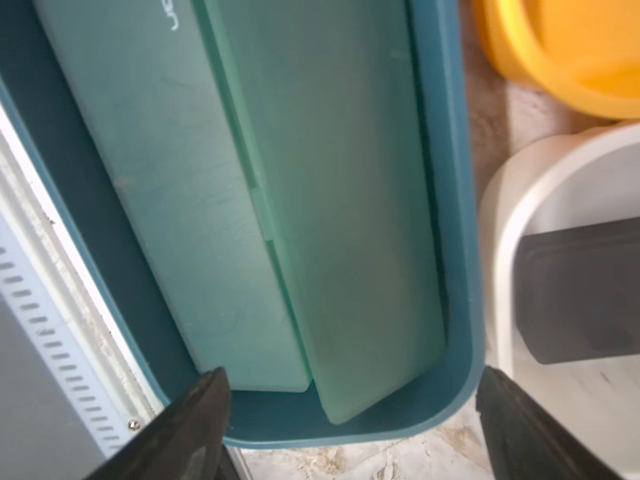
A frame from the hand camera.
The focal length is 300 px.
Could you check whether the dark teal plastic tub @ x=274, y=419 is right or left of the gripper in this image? Left.
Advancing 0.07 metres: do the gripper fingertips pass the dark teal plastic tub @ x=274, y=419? Yes.
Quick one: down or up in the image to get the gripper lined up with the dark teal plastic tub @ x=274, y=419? Down.
